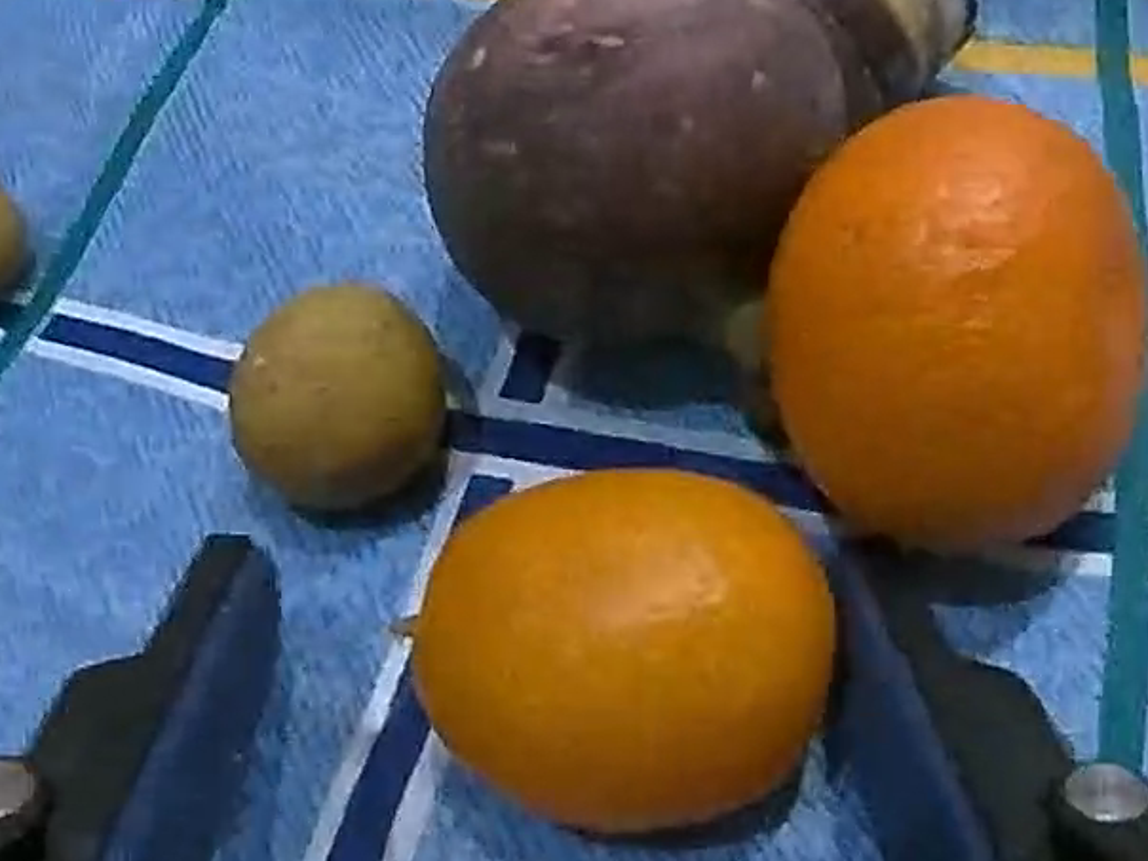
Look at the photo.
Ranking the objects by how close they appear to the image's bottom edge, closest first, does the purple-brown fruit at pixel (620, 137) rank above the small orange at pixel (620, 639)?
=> no
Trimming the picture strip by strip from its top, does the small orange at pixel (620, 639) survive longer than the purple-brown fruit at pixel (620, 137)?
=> yes
